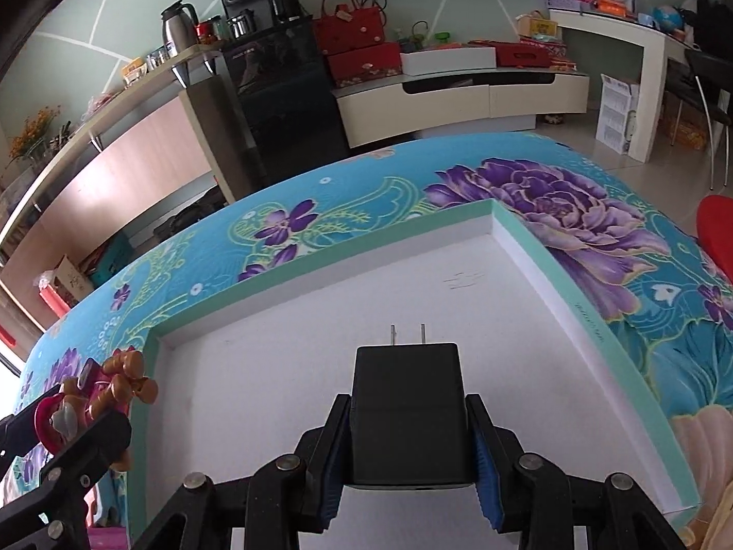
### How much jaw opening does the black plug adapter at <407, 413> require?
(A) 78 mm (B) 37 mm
(B) 37 mm

